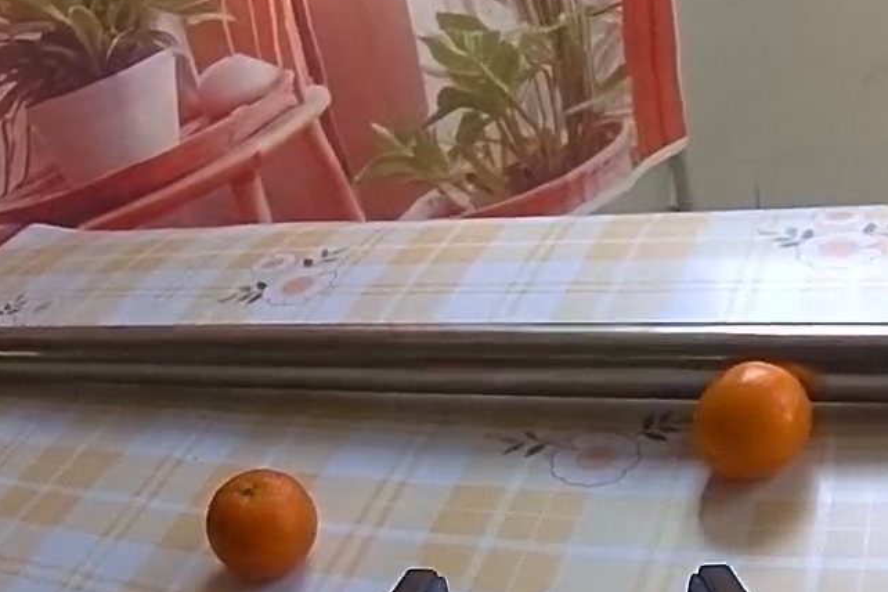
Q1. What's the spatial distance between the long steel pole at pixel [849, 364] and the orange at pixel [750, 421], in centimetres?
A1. It comes to 4.5 cm.

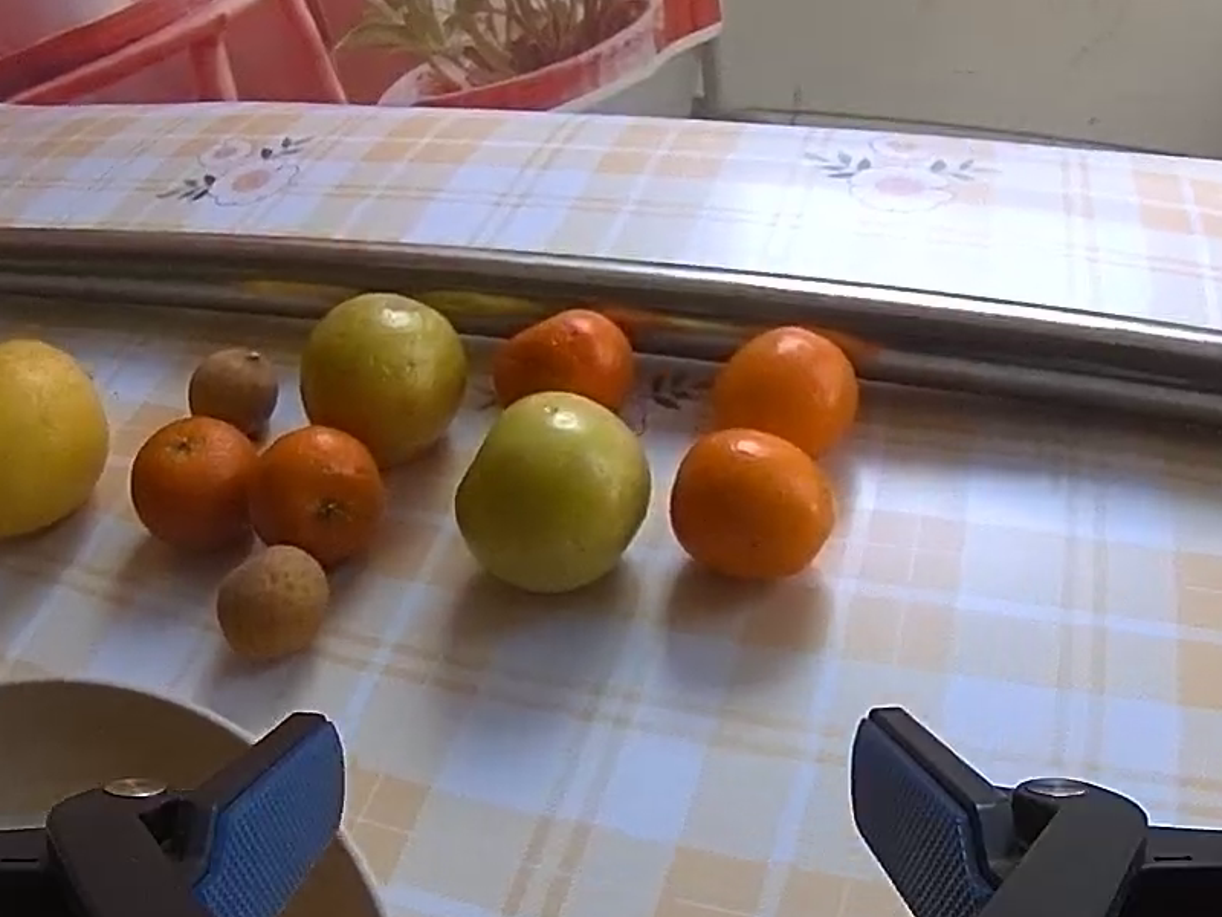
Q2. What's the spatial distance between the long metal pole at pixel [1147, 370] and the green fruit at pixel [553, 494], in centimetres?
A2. It comes to 16.6 cm.

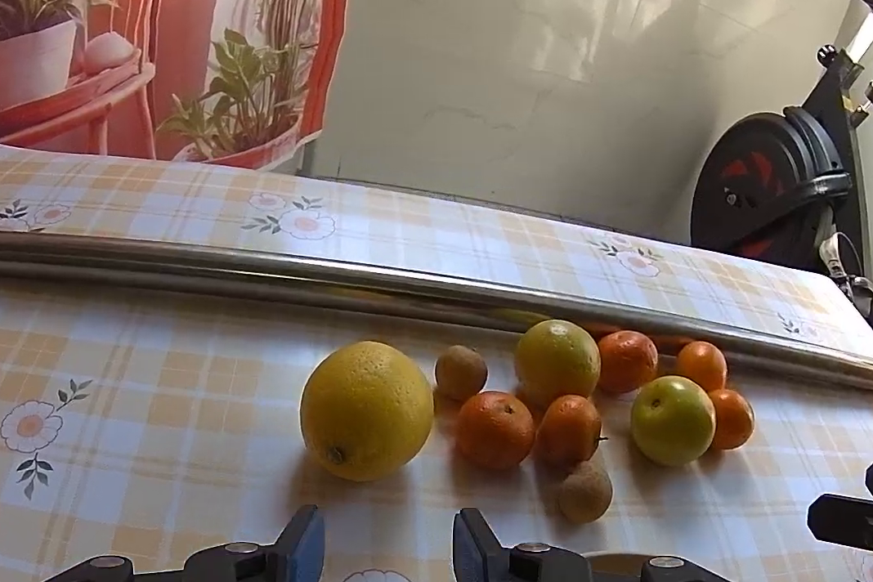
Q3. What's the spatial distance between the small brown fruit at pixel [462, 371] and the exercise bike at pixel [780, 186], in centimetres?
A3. It comes to 116.5 cm.

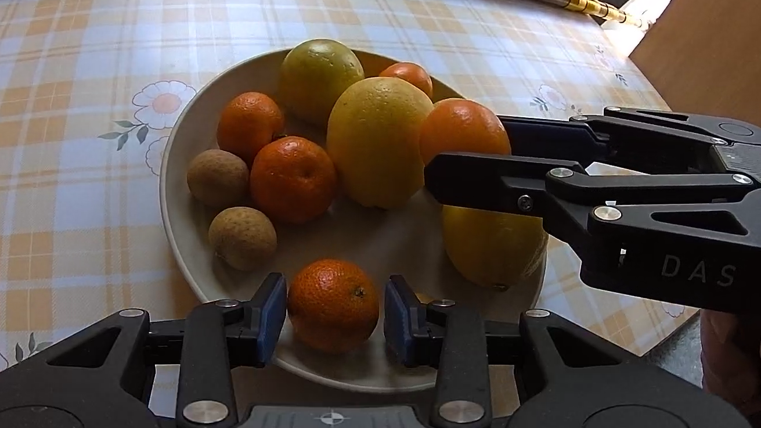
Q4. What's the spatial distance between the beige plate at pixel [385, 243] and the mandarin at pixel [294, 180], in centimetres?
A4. It comes to 5.9 cm.

